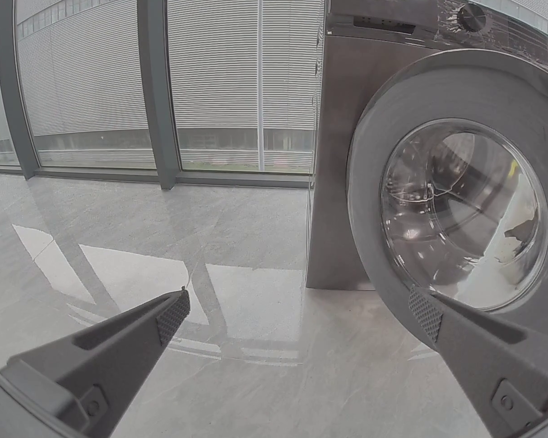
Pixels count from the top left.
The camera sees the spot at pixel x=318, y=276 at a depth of 71 centimeters.
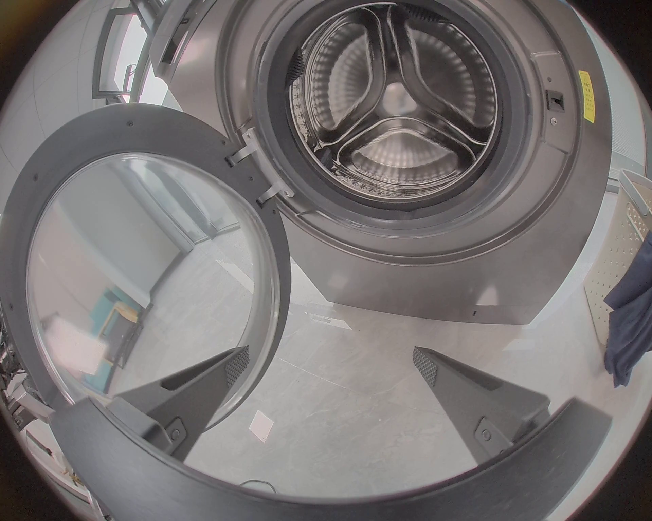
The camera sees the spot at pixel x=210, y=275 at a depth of 135 centimeters.
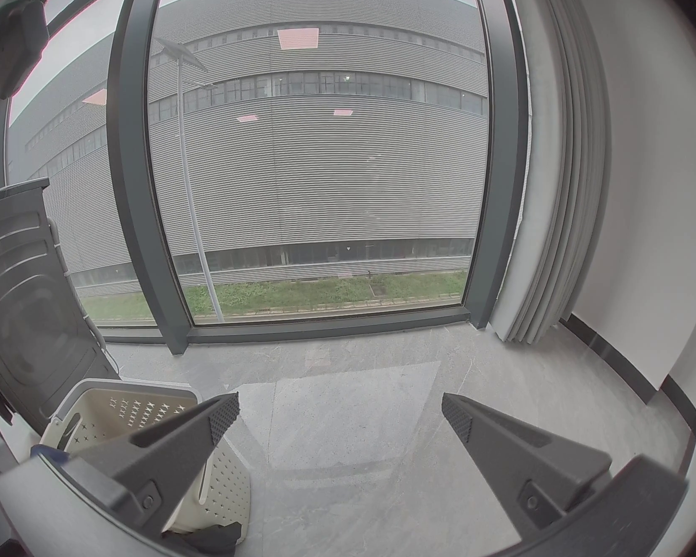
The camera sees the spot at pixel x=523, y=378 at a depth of 70 centimeters.
